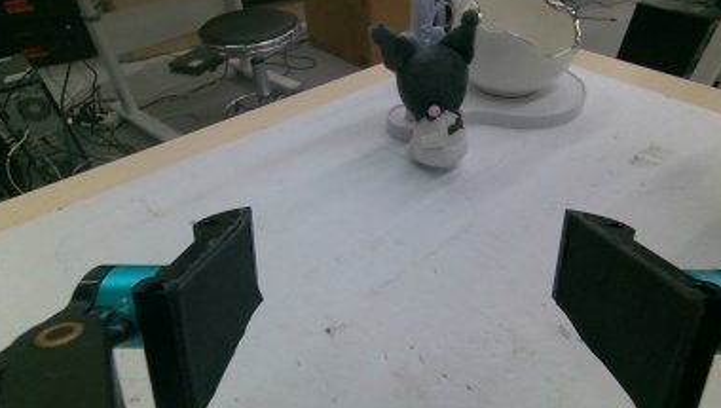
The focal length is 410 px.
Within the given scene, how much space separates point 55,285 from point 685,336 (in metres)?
0.353

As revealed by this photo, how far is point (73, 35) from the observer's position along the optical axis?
2072 millimetres

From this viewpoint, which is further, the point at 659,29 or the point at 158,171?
the point at 659,29

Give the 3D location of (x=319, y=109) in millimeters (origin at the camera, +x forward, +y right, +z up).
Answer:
(473, -46, 108)

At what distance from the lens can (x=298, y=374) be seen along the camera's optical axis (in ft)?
0.777

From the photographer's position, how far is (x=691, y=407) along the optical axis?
0.216ft

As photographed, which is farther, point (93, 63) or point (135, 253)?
point (93, 63)

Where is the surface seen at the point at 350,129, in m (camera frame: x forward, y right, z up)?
(0.439, -0.011, 0.078)

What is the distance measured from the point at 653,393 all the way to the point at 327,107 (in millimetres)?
439

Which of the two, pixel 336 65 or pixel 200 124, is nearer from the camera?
pixel 200 124

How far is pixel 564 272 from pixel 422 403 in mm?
154

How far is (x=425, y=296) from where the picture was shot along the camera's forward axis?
27.5 cm

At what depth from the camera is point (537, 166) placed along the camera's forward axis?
38.2 cm

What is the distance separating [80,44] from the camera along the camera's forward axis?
2103mm

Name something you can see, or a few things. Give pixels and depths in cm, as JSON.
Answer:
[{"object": "toy", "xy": [427, 74], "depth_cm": 33.6}]

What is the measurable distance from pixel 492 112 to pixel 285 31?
0.990 m

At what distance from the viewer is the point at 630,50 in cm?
185.1

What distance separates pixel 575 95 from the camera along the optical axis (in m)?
0.456
